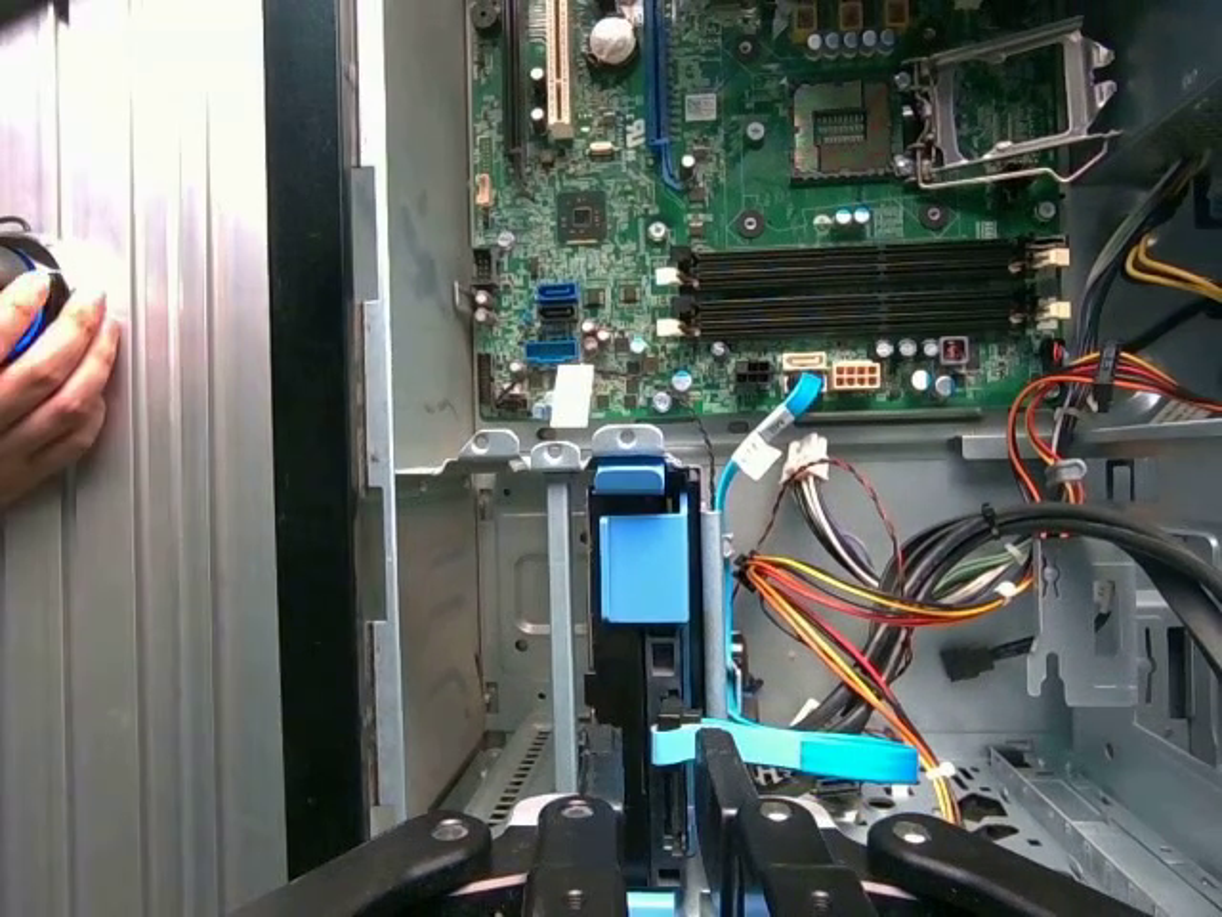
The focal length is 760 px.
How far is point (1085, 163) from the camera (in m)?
0.28
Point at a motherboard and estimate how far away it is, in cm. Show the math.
Location: (736, 195)
Endpoints: (472, 210), (1058, 210)
Span in the image = 1058 - 472 = 586 px
Physical span ~ 24.4 cm
Depth = focal length * physical span / span in the image = 760 * 24.4 / 586 = 31.6 cm
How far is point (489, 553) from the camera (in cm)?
34.5
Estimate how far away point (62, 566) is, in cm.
37.3
